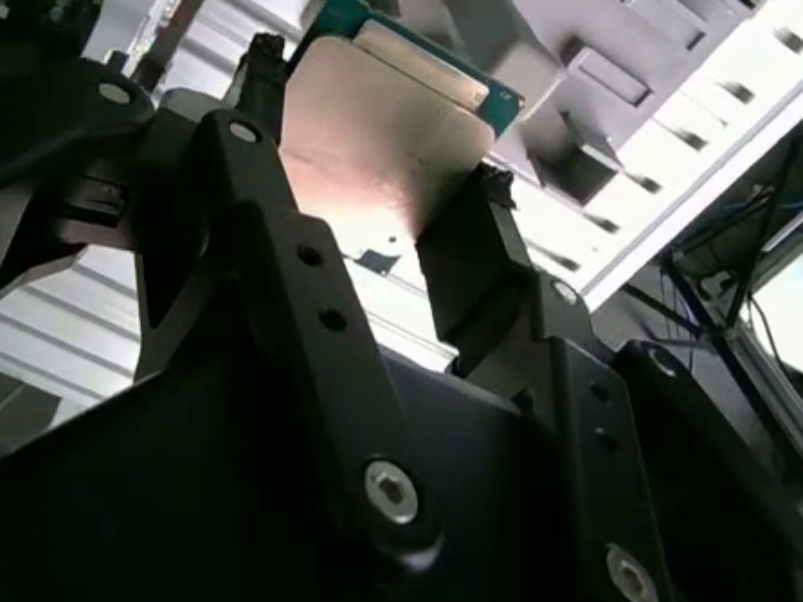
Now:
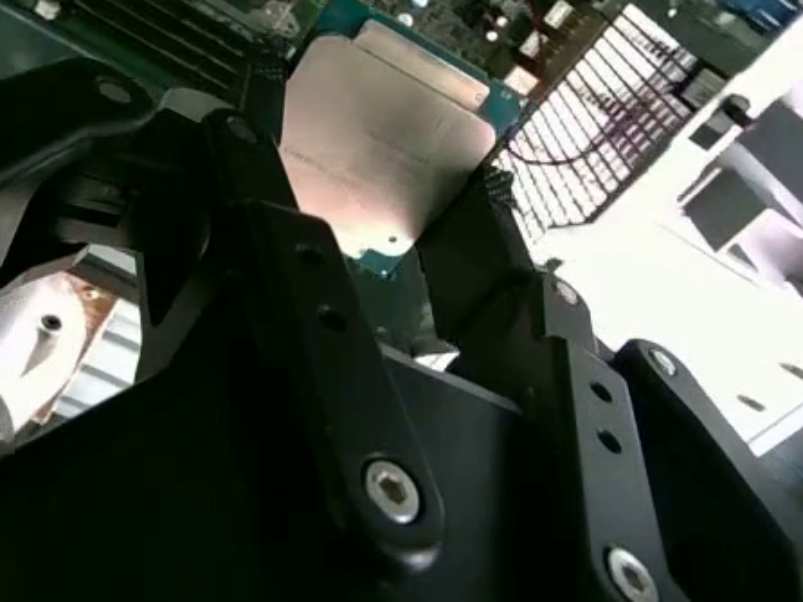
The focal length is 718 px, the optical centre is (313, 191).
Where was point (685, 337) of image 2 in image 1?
hidden
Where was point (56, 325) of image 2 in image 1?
out of view
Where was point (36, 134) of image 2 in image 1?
on the gripper
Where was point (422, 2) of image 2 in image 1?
out of view
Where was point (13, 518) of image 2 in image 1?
on the gripper
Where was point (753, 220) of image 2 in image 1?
hidden
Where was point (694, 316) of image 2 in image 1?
hidden
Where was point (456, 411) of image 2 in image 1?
on the gripper
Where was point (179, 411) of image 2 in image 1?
on the gripper
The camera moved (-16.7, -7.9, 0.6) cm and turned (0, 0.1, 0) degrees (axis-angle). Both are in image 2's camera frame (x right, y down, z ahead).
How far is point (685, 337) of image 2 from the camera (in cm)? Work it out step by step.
In image 1: hidden, so can't triangulate
Estimated depth ≈ 49.4 cm
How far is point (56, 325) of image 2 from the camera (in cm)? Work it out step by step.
In image 1: out of view, so can't triangulate
Estimated depth ≈ 46.2 cm
